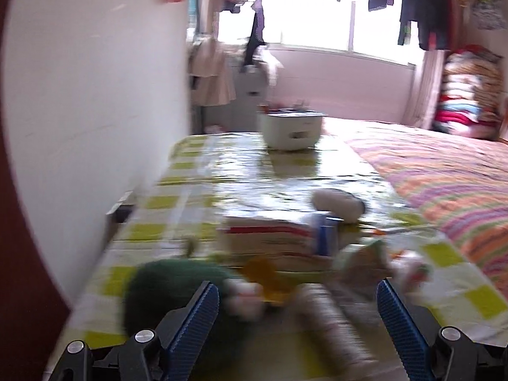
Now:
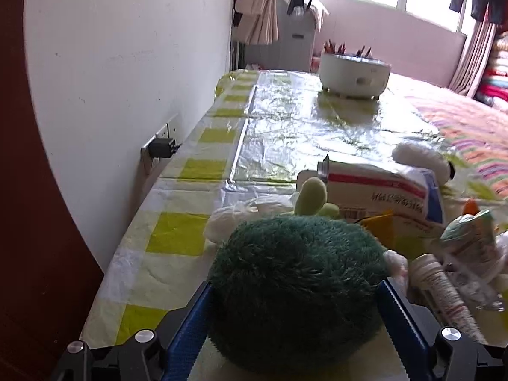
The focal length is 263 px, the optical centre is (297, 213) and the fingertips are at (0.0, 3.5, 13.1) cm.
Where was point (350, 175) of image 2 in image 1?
[243, 227]
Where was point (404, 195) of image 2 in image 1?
[290, 236]
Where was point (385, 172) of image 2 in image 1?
[273, 220]
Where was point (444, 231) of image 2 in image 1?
[333, 262]
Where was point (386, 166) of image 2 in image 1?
[287, 214]
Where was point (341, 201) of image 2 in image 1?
[240, 248]
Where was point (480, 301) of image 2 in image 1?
[366, 319]
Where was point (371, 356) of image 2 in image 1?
[256, 367]
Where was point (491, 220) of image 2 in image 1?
[382, 246]
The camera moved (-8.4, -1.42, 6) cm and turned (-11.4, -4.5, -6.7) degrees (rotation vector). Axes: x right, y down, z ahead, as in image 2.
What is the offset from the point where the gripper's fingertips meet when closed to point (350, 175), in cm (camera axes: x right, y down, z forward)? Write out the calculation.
Match in image 1: (243, 227)
Lens distortion: small
Corrected for the turn = (243, 227) rotated by (11.4, 4.5, 6.7) degrees = (266, 169)
Disparity in x = 266 - 350 = -84 px
Pixels from centre = 266 - 297 = -31 px
Depth = (focal length · move right - pixels from centre · move ahead) / disparity = (263 · (-8.4) - (-31) · 6) / (-84) = (-2209.2 - (-186)) / (-84) = -2023.2 / (-84) = 24.1 cm
Right of the camera ≈ 5.0 cm
Down from the camera ≈ -3.5 cm
From the fingertips = (right, down, depth) - fingertips = (5.0, -3.5, 24.1) - (0.0, 3.5, 13.1) = (5.0, -7.0, 11.0) cm
Between the fingers? no
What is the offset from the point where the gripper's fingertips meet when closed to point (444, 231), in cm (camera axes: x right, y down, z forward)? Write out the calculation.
Match in image 1: (333, 262)
Lens distortion: too large to triangulate
Depth by eye ≈ 23.3 cm
Right of the camera ≈ 14.7 cm
Down from the camera ≈ 1.8 cm
From the fingertips = (right, down, depth) - fingertips = (14.7, 1.8, 23.3) - (0.0, 3.5, 13.1) = (14.7, -1.7, 10.2) cm
Between the fingers? no
